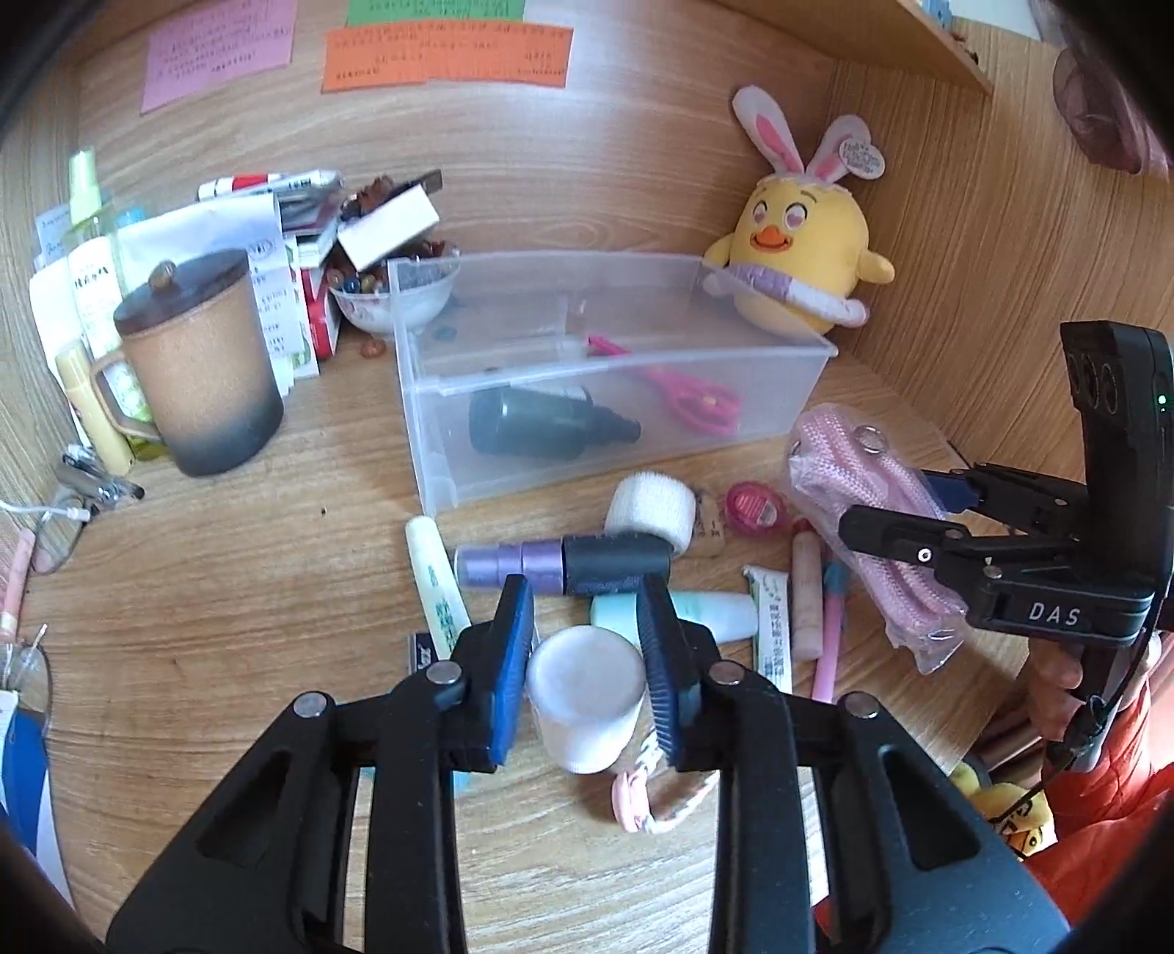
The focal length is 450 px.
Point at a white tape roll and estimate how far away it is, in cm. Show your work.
Location: (658, 505)
Opposite edges: (613, 497), (694, 522)
Span in the image = sqrt((694 - 613)^2 + (522 - 497)^2) = 85 px
True span: about 3.7 cm
Depth = focal length * true span / span in the image = 450 * 3.7 / 85 = 19.6 cm
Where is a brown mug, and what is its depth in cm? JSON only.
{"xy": [221, 425], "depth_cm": 18.8}
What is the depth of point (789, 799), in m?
0.044
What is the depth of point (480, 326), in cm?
31.6
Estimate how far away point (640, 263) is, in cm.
32.8
